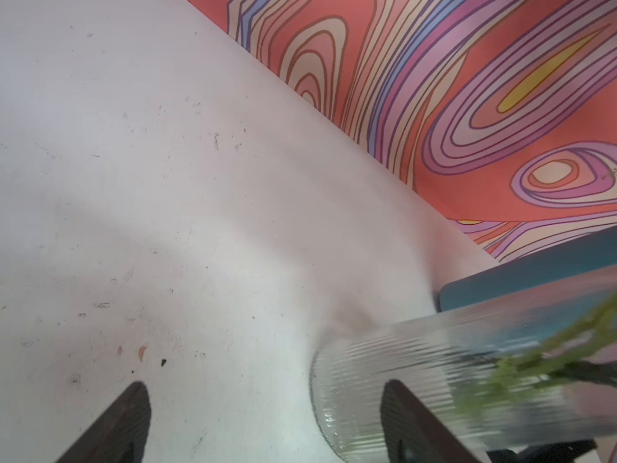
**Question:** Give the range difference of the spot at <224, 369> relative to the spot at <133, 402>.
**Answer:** 12.7cm

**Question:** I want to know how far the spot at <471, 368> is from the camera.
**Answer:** 20.8cm

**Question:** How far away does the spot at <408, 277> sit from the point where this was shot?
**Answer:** 45.1cm

